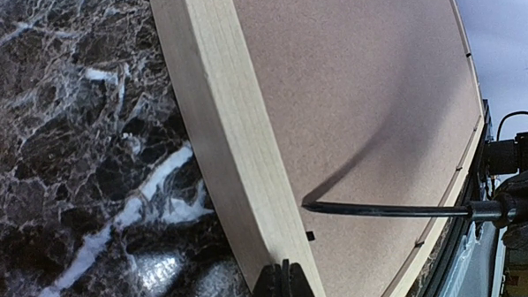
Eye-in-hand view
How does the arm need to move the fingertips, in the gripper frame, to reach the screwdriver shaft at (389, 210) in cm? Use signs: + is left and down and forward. -4.2, -0.9, 2.2
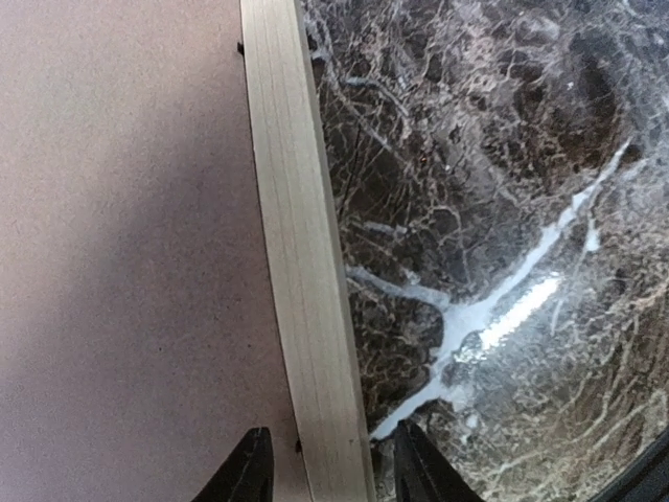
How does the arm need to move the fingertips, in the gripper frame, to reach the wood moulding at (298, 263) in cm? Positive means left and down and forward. 1.1, -3.7, 4.1
